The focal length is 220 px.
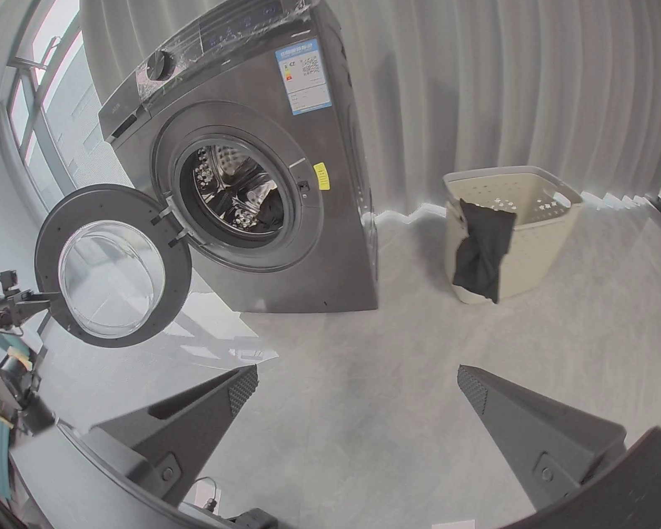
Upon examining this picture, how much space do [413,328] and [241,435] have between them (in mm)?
620

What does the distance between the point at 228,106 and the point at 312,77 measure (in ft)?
0.54

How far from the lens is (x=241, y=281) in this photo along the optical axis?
686 millimetres

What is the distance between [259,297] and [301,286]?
0.19 m

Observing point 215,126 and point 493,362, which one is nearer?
point 215,126

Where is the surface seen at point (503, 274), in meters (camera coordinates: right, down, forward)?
(0.501, 0.032, 0.511)

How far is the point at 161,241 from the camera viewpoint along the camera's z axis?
50.0 centimetres

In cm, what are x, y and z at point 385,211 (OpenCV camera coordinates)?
(28.6, -27.5, 107.8)

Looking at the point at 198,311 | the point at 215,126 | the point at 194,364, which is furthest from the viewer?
the point at 198,311

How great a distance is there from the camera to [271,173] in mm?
405

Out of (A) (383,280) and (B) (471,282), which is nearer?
(B) (471,282)

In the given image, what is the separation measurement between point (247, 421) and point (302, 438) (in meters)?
0.18

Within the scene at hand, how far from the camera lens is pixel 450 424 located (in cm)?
41.2

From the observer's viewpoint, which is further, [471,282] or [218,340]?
[218,340]

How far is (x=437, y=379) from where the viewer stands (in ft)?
1.65

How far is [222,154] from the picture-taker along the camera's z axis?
0.71 m

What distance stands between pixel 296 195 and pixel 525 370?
0.75 meters

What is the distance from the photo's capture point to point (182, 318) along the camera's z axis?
0.94 metres

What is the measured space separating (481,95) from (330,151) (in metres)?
0.78

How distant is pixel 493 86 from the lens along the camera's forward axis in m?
0.53

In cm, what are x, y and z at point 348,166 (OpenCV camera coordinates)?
(3.1, -18.1, 37.5)

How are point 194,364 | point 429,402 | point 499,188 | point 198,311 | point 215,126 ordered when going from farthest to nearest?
point 198,311, point 194,364, point 499,188, point 429,402, point 215,126

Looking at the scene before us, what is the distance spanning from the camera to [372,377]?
22.11 inches
